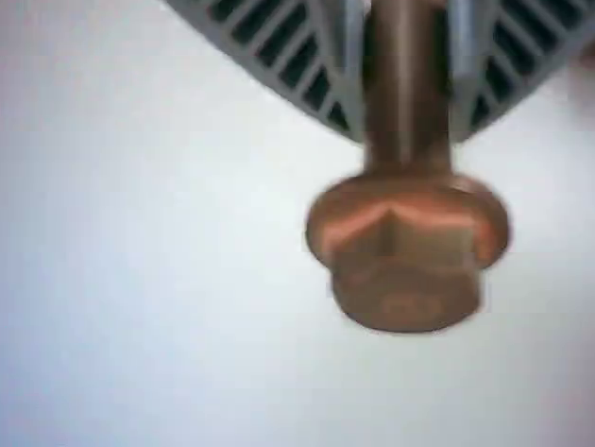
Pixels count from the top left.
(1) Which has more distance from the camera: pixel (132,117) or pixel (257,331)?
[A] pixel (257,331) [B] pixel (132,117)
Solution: A
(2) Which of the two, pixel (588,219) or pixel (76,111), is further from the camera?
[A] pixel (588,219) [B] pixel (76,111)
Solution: A
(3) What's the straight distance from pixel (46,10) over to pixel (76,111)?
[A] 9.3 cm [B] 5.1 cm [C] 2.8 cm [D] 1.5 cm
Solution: C
